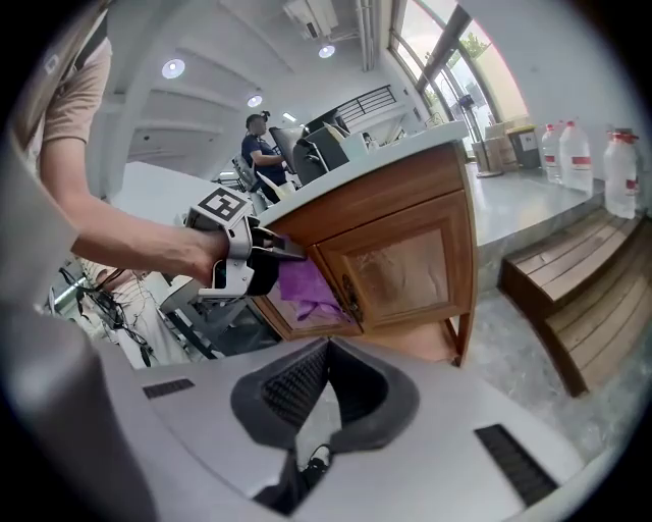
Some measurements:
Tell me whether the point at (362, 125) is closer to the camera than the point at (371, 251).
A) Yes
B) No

B

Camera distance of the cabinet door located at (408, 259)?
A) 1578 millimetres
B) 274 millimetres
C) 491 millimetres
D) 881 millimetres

B

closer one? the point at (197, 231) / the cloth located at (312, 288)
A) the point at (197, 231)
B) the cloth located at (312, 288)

A

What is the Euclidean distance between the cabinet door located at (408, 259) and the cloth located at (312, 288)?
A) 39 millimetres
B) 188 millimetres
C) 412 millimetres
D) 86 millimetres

B

